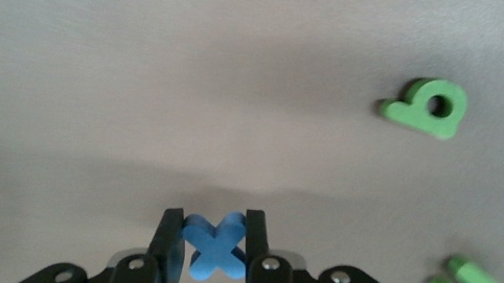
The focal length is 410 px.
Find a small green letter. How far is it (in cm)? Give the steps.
Pixel: (410, 112)
Edges: (416, 128), (434, 79)
Span in pixels = sqrt((434 - 416)^2 + (128 - 79)^2) = 52 px
Actual span ≈ 2.3 cm
Depth = focal length * actual span / span in pixels = 410 * 2.3 / 52 = 18.1 cm
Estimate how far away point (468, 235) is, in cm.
19.4
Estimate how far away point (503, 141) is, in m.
0.185
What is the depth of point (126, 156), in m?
0.188
